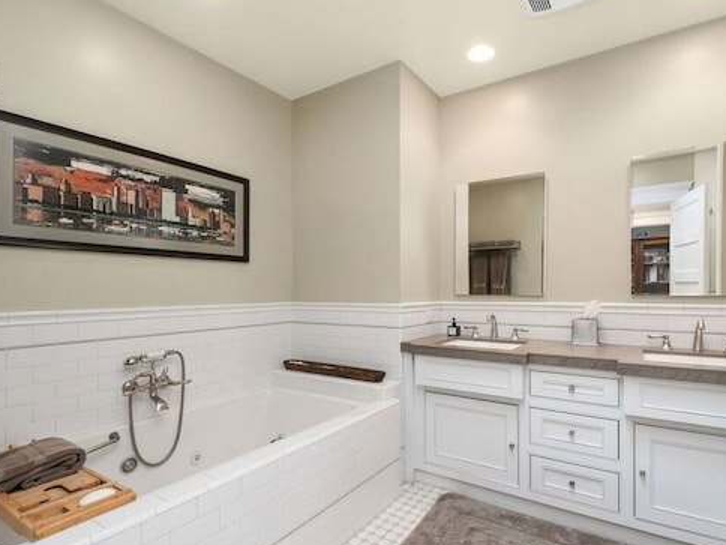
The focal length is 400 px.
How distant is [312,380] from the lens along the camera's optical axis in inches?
104

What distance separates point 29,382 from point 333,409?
56.7 inches

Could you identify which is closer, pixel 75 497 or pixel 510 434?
pixel 75 497

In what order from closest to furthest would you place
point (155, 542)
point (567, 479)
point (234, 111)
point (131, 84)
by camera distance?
point (155, 542), point (567, 479), point (131, 84), point (234, 111)

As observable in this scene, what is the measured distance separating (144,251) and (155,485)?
123cm

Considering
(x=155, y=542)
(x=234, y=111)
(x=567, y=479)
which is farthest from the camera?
(x=234, y=111)

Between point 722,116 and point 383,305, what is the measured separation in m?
2.16

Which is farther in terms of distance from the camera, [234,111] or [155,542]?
[234,111]

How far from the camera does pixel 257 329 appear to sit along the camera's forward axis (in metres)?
2.81

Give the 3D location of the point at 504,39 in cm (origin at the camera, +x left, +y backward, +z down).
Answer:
(-84, -229, -136)

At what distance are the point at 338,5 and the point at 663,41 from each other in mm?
1841

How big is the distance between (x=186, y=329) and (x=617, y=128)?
283cm

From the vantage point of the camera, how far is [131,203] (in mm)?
2216

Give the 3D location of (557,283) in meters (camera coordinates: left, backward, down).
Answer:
(-1.26, -2.44, 0.07)

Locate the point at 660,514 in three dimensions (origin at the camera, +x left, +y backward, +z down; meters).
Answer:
(-1.36, -1.65, 1.10)

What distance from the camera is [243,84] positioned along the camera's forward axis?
2804mm

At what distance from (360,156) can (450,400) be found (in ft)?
5.55

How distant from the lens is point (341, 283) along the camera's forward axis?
2.81m

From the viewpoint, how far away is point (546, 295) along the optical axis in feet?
8.11

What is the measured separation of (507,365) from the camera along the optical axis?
81.2 inches

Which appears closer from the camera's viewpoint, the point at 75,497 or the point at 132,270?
the point at 75,497

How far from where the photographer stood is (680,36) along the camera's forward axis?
82.6 inches

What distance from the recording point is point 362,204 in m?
2.71
